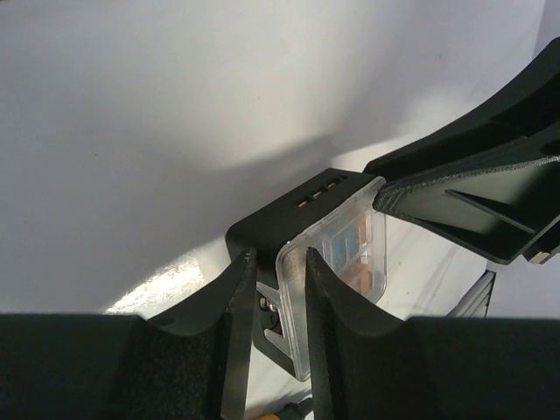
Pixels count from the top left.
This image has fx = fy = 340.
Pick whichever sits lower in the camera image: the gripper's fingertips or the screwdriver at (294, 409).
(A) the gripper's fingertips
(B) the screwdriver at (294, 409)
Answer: B
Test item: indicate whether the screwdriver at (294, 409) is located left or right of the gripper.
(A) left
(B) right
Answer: B
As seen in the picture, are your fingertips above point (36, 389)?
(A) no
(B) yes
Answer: B
